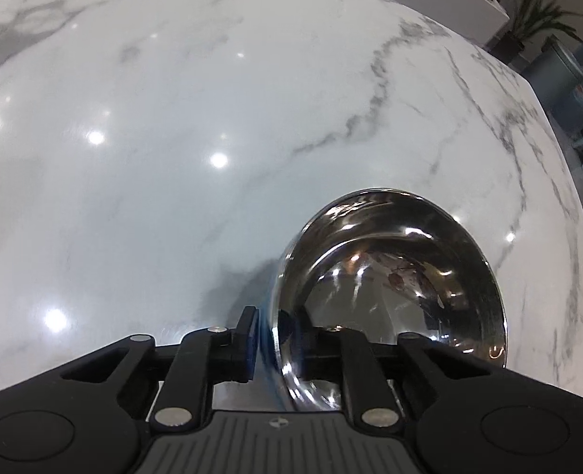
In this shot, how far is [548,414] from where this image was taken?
0.168 feet

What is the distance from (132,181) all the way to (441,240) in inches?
7.10

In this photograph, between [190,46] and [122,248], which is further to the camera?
[190,46]

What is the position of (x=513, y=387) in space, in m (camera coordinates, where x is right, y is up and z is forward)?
(0.051, -0.034, 0.063)

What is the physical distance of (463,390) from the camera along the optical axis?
0.065 metres

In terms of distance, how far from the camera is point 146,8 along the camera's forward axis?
9.61 inches

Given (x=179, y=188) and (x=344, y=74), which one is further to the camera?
(x=344, y=74)

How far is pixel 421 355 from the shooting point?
8.3cm

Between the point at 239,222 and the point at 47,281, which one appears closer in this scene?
the point at 47,281

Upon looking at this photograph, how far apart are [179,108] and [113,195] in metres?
0.076

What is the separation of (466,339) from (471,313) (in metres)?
0.014

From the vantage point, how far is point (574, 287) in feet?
1.058

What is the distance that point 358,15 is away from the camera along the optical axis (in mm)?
352

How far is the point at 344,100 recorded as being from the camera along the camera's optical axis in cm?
27.5

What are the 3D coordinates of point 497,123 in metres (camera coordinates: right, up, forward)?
(0.263, 0.141, 0.374)

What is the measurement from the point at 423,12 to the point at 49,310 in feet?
5.163

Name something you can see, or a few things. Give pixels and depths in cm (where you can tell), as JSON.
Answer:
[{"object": "potted plant", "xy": [529, 11], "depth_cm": 110.0}, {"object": "white marble counter", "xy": [176, 105], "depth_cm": 21.6}, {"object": "steel bowl", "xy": [393, 284], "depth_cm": 18.9}, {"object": "grey bin", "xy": [567, 77]}]

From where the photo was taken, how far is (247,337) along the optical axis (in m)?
0.107
